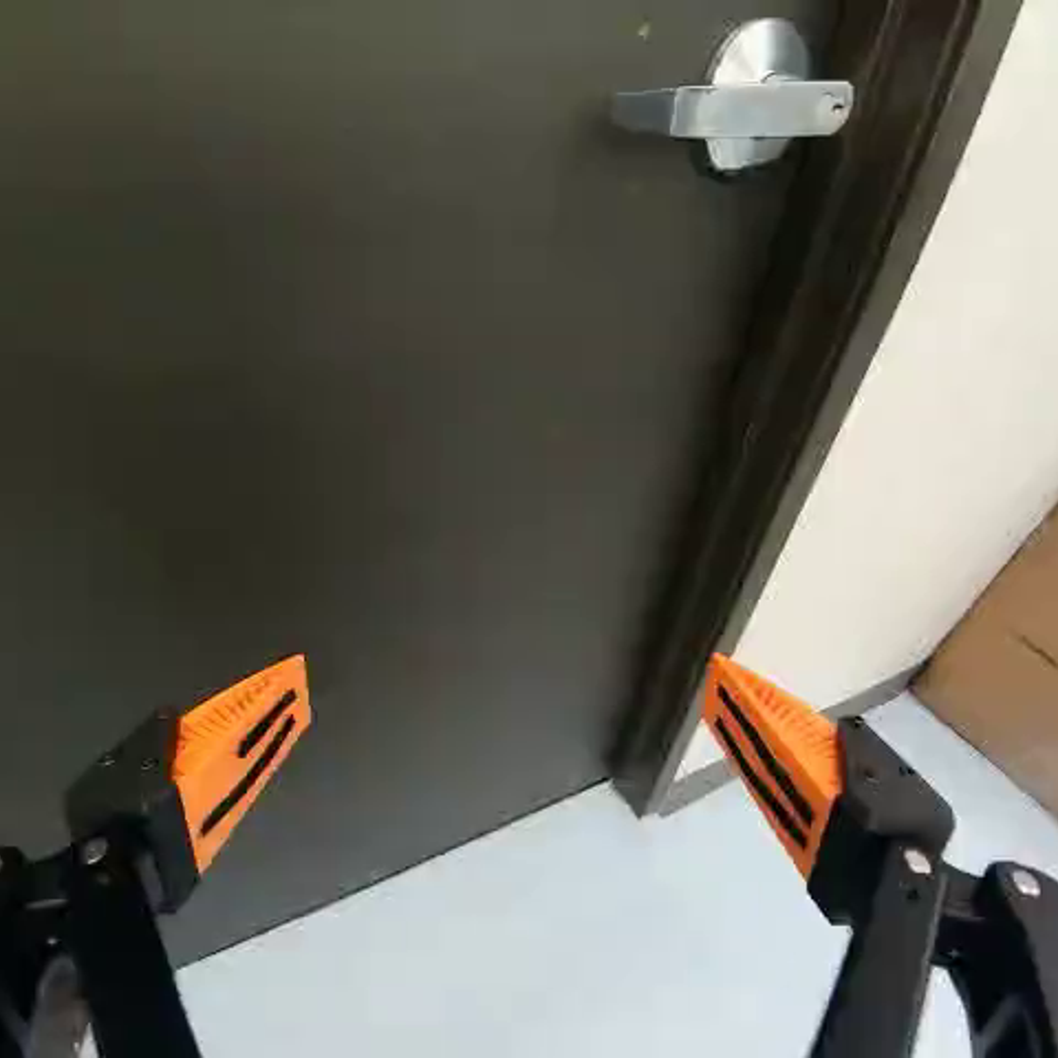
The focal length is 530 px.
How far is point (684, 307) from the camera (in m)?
0.431
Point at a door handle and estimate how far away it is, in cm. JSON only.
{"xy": [757, 104], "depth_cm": 28.7}
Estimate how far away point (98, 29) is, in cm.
22.4
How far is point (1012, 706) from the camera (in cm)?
96.5
